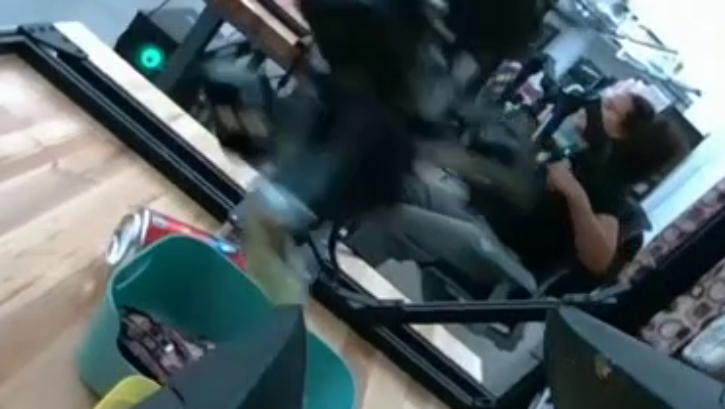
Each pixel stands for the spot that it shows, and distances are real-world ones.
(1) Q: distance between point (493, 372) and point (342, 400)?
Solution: Taking depth into account, point (493, 372) and point (342, 400) are 40.6 cm apart.
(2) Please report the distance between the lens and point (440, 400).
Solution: The distance between the camera and point (440, 400) comes out to 79.2 cm.
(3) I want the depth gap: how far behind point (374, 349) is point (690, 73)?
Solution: Subtracting the depth of point (374, 349) from that of point (690, 73) gives 388.0 cm.
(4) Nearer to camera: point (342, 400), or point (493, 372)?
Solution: Between point (342, 400) and point (493, 372), the lens is nearest to point (342, 400).
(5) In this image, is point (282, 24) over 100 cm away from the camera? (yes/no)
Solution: Yes.
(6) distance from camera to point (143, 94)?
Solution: Measured from the camera, point (143, 94) is 84.9 cm away.
